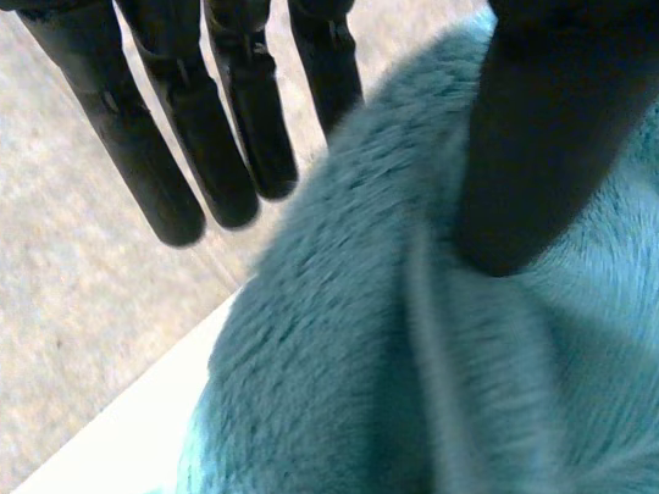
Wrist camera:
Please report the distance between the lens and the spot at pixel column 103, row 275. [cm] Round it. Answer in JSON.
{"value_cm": 59}
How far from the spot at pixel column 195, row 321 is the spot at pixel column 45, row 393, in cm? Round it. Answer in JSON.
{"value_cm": 19}
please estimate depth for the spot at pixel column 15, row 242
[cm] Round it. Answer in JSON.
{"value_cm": 54}
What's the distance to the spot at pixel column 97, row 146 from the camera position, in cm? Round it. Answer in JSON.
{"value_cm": 59}
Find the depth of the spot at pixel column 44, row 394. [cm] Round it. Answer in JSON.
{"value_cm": 56}
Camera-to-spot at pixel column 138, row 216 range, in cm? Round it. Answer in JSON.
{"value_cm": 61}
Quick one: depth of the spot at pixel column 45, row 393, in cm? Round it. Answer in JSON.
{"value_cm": 56}
